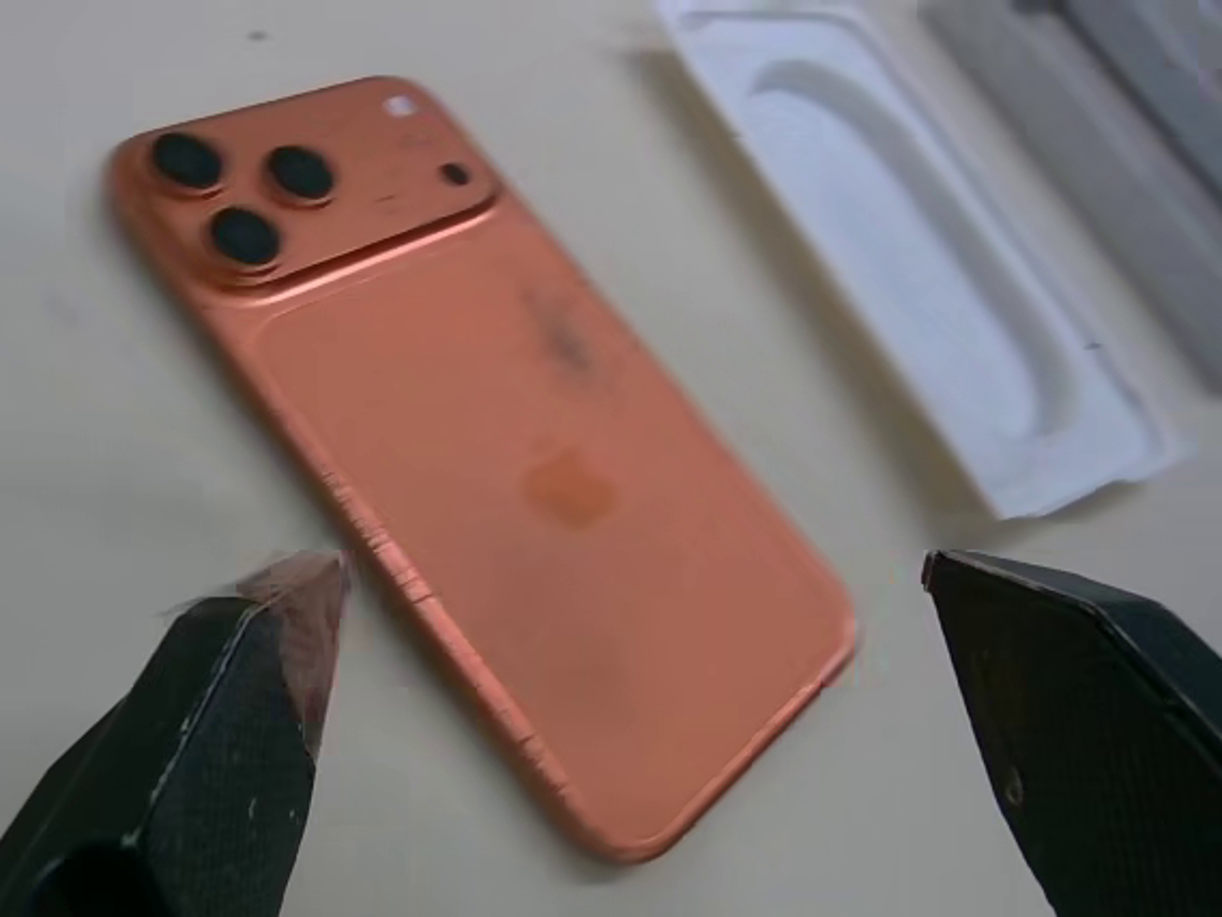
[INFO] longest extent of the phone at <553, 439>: 6.4 inches
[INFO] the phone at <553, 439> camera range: 6.8 inches
